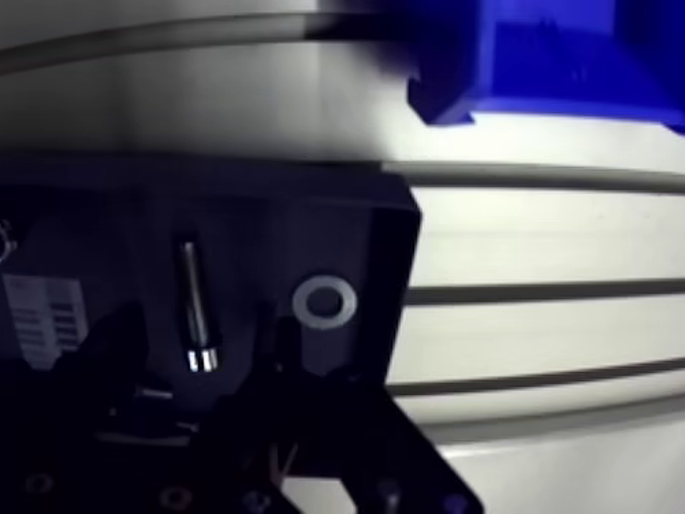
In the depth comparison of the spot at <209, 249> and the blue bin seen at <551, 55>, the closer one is the blue bin seen at <551, 55>.
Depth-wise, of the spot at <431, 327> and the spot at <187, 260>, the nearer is the spot at <187, 260>.
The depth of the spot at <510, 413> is 24.1 cm.
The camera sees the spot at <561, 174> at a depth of 18.6 cm.
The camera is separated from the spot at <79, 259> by 17.7 cm.
